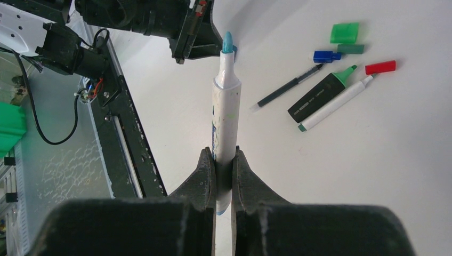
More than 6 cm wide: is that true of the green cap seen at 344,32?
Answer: nope
